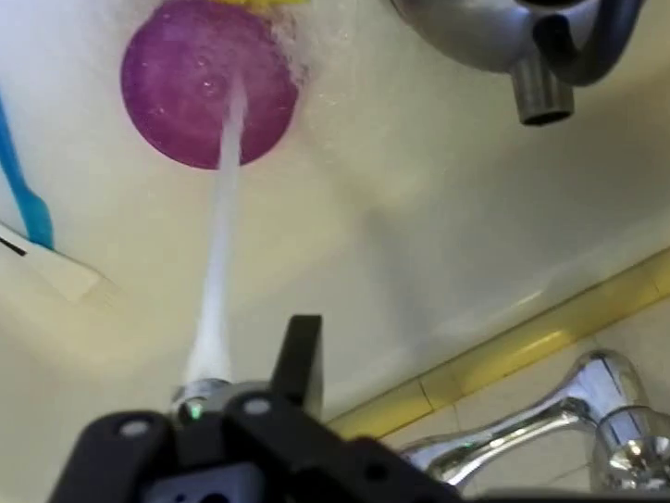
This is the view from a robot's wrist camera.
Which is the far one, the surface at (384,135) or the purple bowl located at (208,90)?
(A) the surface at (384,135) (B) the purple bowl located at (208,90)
A
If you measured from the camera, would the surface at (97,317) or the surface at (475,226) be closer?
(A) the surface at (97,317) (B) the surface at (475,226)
B
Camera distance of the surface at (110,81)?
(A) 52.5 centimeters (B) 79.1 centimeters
A
